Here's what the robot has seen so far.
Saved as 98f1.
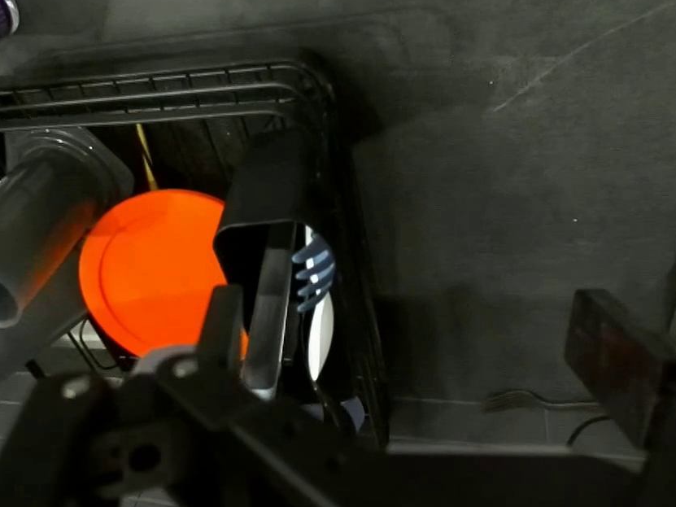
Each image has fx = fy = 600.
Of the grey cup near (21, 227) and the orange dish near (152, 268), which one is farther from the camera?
The orange dish.
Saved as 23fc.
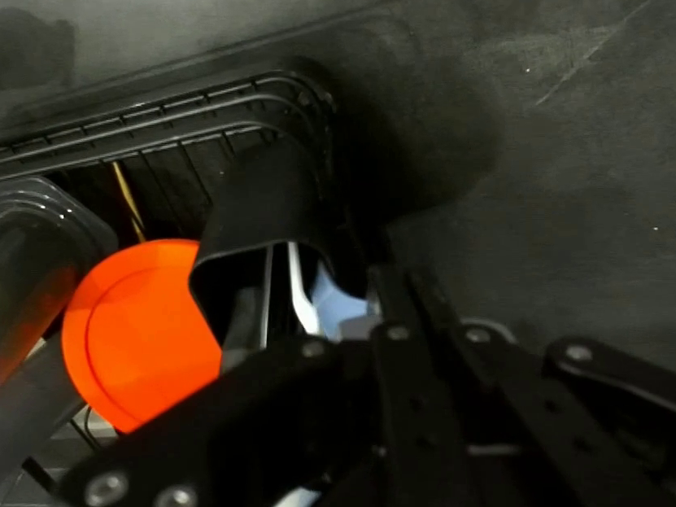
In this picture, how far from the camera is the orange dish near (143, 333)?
About 36.5 cm.
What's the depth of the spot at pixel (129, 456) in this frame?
About 8.8 cm.
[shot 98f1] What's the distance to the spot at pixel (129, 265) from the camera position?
About 42.9 cm.
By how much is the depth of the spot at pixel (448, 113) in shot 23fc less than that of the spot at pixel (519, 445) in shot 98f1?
26.1 cm.
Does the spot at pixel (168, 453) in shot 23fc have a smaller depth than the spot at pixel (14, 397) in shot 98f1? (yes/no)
Yes.
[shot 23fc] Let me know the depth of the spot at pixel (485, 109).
About 32.9 cm.
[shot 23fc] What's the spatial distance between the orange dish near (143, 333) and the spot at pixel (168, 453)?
About 29.3 cm.
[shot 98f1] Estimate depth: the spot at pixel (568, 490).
About 9.0 cm.
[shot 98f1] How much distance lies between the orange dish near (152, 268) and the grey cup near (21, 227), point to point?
About 10.1 cm.
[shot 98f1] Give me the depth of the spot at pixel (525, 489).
About 8.9 cm.
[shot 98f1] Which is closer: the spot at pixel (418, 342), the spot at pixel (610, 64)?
The spot at pixel (610, 64).
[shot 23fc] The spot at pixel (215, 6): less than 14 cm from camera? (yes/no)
No.
